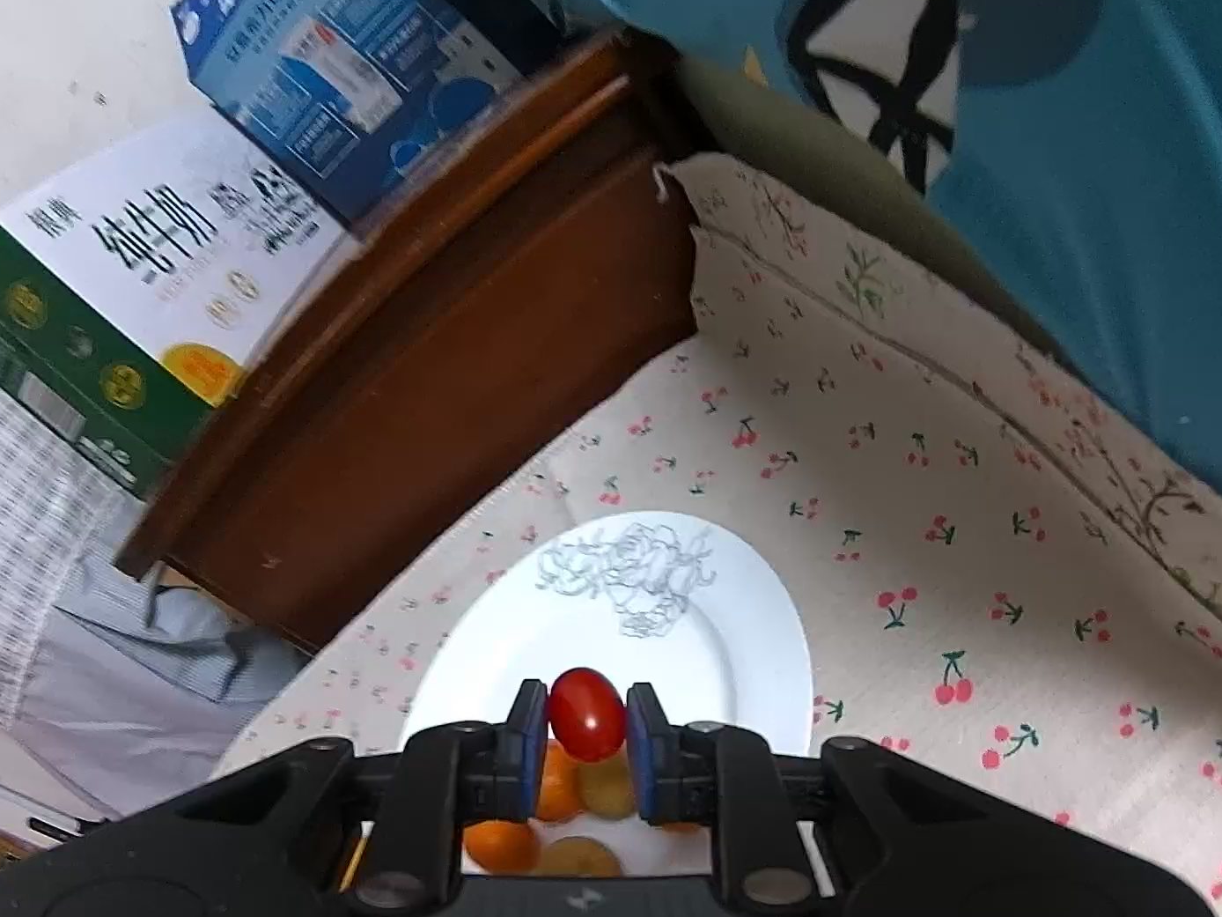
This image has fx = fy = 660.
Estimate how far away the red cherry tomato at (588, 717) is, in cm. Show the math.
Real size ≈ 2.1 cm
Edge pixels: (562, 674), (611, 755)
Size in pixels = √((611 − 562)² + (755 − 674)²) = 95 px
Distance = focal length × real size ÷ size in pixels = 660 × 2.1 ÷ 95 = 14.6 cm
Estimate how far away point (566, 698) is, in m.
0.144
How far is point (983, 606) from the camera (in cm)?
18.0
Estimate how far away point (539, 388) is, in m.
0.377
